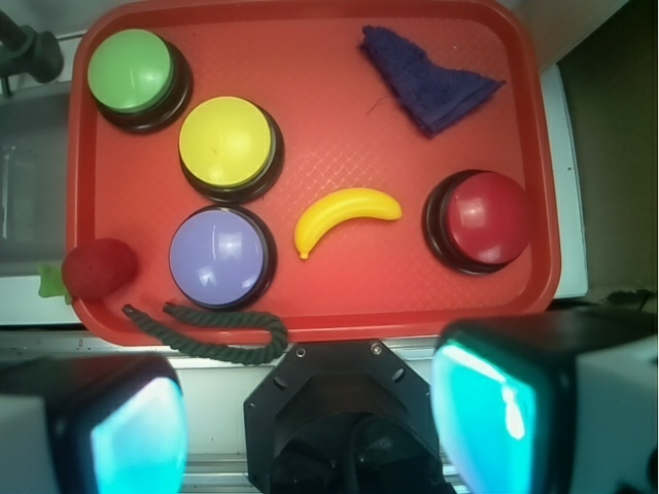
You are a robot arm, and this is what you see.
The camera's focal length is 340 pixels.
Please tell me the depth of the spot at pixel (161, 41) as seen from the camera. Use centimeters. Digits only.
26.0
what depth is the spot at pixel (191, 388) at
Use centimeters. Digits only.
27.8
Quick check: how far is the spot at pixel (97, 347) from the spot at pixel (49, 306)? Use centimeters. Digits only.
5.8
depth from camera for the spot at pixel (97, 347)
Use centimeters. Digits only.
28.1
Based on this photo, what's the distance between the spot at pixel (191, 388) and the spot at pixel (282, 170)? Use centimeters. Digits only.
19.8
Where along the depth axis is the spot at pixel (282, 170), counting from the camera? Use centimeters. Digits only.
28.6
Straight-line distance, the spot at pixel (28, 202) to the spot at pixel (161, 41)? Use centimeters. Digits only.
19.6
